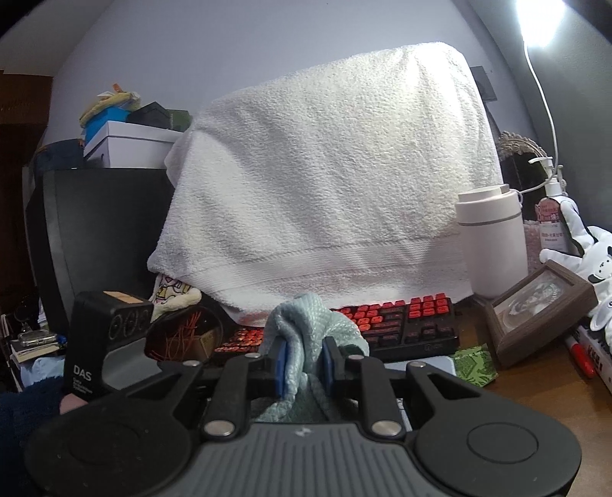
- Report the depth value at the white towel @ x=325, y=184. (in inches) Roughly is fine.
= 16
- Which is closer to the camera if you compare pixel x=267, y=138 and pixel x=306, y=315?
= pixel x=306, y=315
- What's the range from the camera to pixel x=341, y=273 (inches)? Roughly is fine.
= 17
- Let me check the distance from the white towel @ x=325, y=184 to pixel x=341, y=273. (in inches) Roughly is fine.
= 5
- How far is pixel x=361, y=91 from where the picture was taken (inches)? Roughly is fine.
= 14
